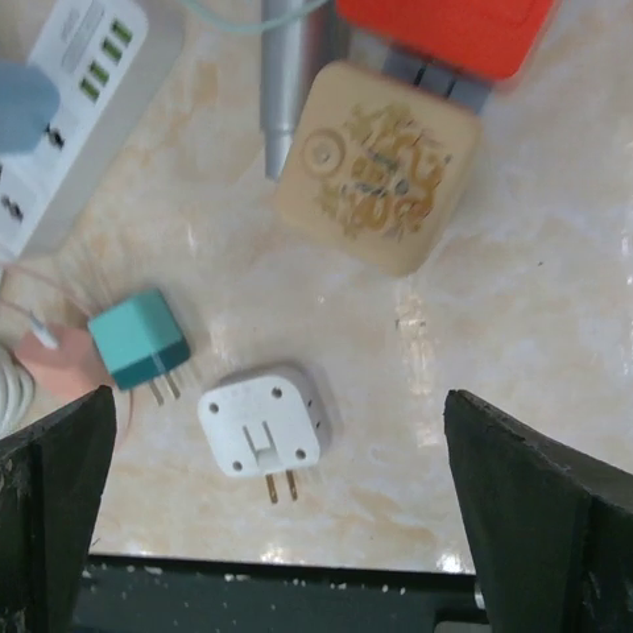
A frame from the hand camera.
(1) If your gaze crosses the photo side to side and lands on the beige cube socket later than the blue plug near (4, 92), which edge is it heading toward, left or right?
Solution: Right.
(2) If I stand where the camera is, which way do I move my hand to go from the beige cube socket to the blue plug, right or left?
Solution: Left.
